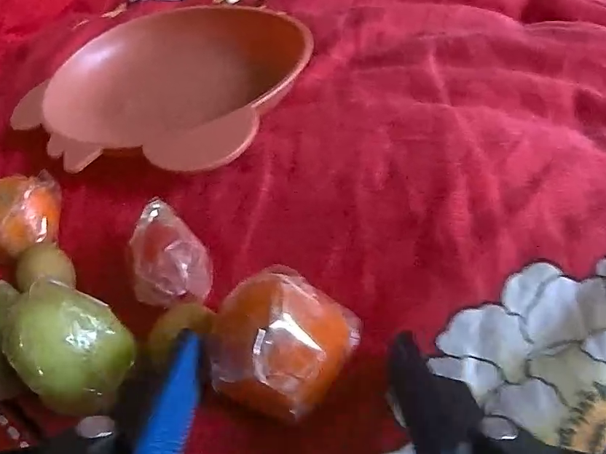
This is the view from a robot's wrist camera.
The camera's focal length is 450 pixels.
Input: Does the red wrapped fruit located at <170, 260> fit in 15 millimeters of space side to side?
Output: no
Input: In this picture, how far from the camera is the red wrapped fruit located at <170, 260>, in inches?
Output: The depth is 5.5 inches.
